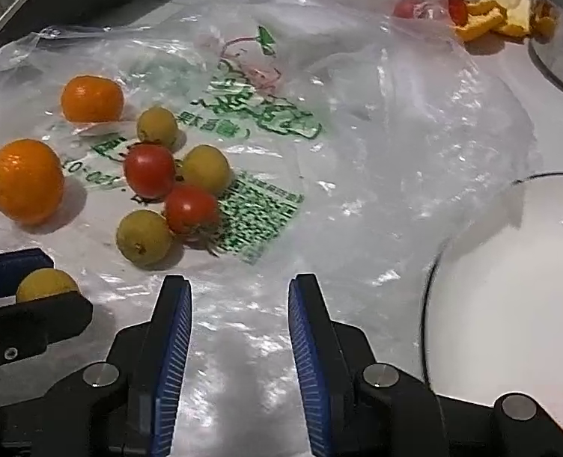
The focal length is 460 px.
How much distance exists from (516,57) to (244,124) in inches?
9.51

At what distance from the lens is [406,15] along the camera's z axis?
0.32 m

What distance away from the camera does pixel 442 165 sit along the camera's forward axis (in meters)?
0.19

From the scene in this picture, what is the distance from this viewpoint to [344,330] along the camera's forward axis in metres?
0.10

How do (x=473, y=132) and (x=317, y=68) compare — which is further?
(x=317, y=68)

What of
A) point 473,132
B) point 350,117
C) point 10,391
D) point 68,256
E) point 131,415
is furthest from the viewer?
point 350,117

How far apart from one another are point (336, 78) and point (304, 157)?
0.05 m

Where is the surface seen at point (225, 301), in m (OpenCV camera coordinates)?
(-0.024, 0.032, 0.198)

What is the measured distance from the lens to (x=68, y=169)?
0.26m

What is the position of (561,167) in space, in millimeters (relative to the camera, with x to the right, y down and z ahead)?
(174, -32, 246)

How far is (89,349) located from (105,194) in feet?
0.32

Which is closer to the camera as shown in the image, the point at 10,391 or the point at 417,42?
the point at 10,391

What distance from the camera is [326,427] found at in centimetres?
7.6

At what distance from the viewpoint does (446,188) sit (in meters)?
0.18

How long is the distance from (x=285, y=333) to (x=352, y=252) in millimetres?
47

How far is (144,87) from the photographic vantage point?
303mm

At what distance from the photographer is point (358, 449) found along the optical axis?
0.07 m

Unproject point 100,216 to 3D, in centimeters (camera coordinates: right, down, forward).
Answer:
(-9.6, -0.5, 23.4)

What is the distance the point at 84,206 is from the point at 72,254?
0.115 ft

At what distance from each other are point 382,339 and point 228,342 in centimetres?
6.1

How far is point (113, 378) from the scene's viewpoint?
7.9cm

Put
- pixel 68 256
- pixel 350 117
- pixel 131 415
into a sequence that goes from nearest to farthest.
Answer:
pixel 131 415 < pixel 68 256 < pixel 350 117

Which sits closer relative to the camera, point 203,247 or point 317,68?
point 203,247
